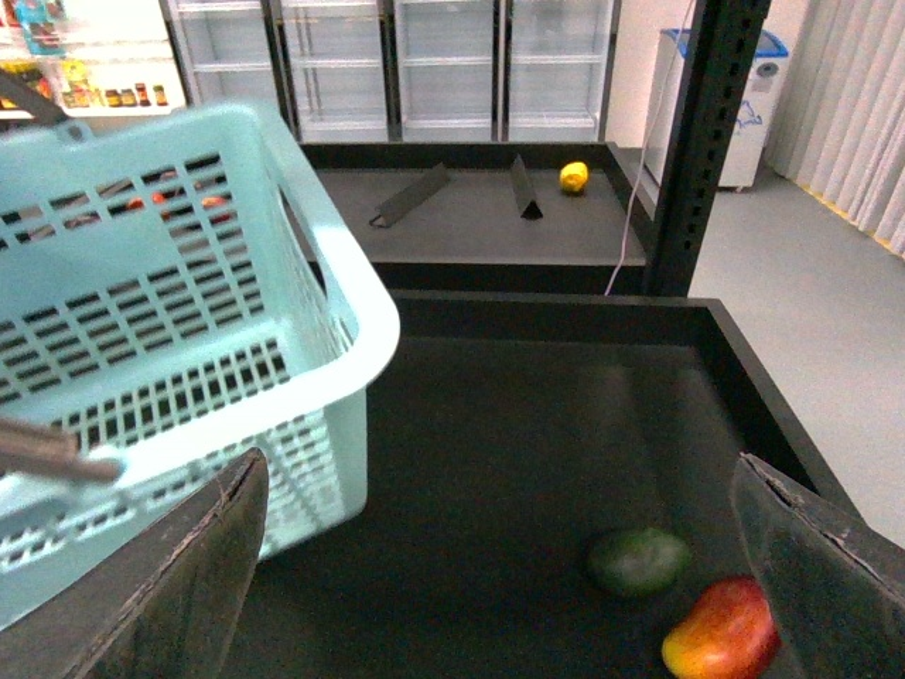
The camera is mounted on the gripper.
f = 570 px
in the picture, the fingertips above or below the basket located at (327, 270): below
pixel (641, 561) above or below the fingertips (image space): below
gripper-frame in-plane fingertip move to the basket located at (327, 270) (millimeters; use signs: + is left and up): 70, -36
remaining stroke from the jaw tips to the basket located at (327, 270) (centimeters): 18.1
